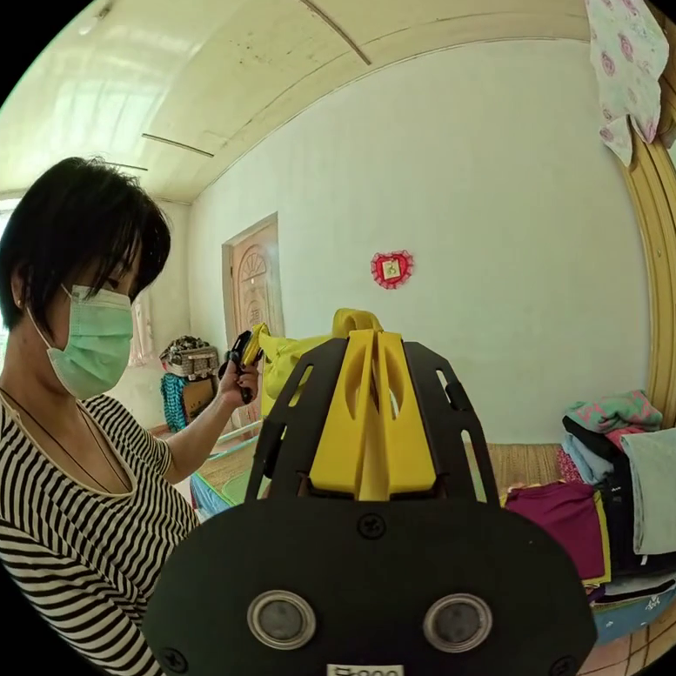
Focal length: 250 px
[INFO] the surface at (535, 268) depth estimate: 85.0 cm
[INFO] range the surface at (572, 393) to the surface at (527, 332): 38.0 cm
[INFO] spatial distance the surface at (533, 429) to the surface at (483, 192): 119.9 cm
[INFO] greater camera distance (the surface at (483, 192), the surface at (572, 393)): the surface at (483, 192)
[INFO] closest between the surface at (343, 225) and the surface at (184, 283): the surface at (343, 225)
